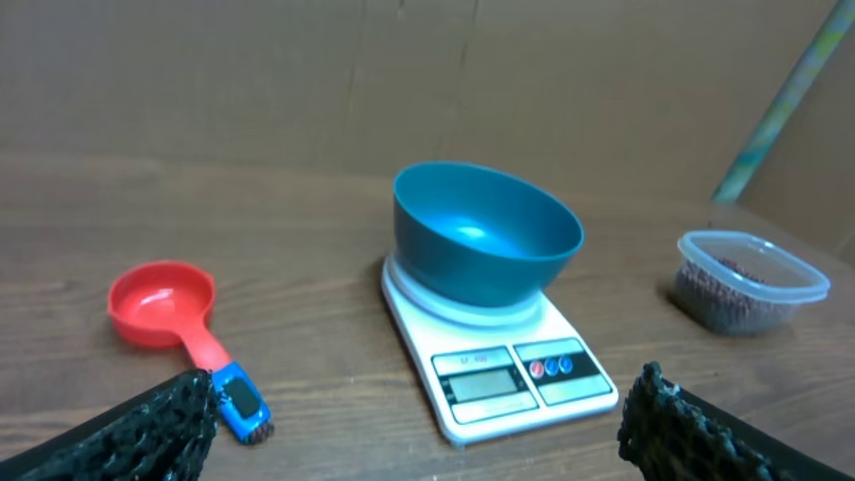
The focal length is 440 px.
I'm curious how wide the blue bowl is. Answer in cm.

13.7 cm

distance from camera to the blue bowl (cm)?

45.0 cm

